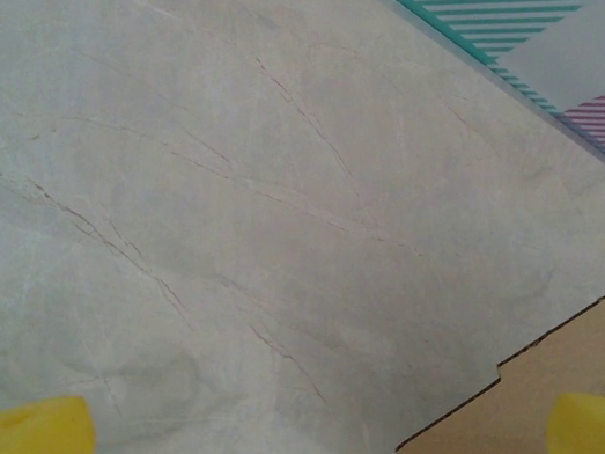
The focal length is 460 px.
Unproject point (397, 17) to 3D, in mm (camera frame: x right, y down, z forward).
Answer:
(59, -129, 284)

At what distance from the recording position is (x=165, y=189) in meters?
0.194

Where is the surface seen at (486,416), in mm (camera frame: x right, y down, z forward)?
(66, 67, 156)

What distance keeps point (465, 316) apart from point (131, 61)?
221 mm

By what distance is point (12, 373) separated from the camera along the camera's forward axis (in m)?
0.155

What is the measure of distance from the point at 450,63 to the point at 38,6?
0.770 feet

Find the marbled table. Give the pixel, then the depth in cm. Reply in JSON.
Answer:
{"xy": [241, 199], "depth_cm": 20.9}

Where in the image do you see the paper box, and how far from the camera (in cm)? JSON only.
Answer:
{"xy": [553, 367], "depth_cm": 14.7}

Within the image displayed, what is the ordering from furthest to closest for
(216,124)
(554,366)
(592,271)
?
1. (592,271)
2. (216,124)
3. (554,366)

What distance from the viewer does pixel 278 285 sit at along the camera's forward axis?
0.691ft

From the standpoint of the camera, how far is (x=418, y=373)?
0.791ft

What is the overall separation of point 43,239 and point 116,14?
100mm

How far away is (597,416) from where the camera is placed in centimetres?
7.5

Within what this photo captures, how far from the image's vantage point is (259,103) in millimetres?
224

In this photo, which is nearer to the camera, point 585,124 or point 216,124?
point 216,124

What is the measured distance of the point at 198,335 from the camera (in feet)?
0.618

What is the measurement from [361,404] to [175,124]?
15.8 cm

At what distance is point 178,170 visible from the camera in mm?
198

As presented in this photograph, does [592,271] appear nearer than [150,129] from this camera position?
No
